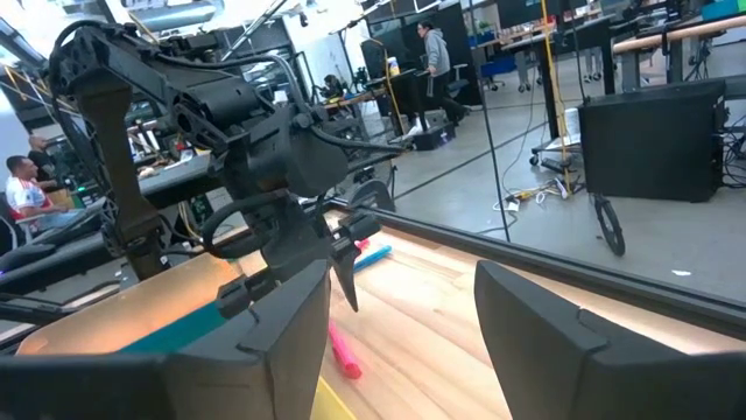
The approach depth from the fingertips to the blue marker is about 398 mm.
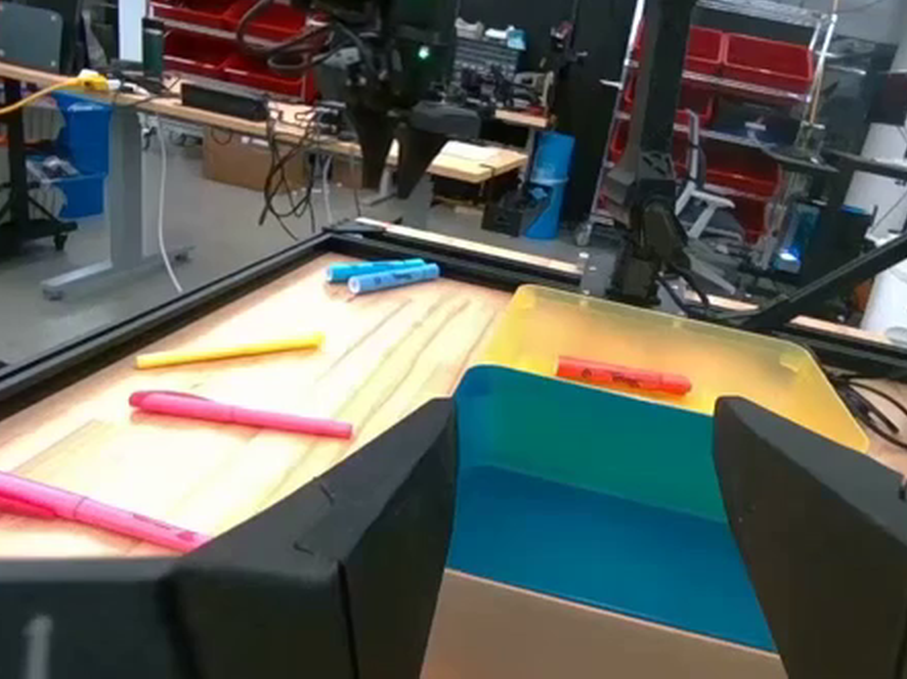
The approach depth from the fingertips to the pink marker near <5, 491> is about 173 mm.
